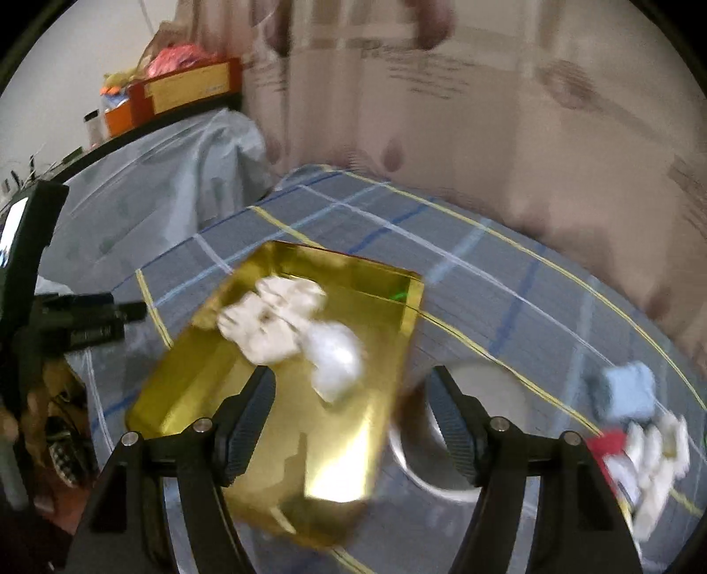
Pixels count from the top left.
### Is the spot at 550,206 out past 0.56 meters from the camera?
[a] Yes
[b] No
b

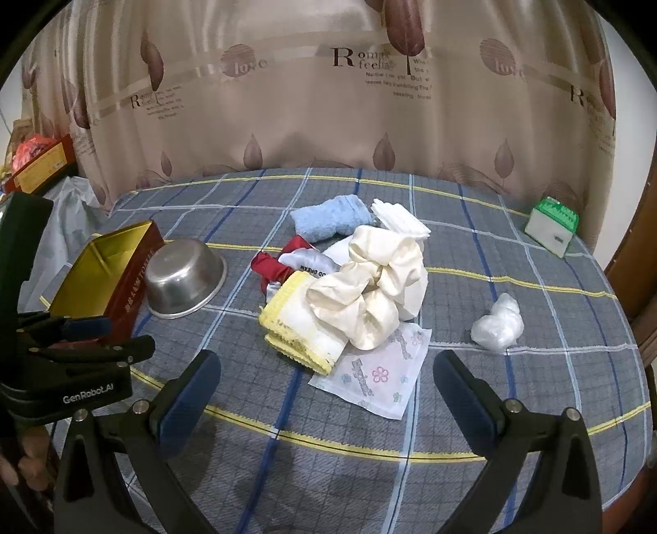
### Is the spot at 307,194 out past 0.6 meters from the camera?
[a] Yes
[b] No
b

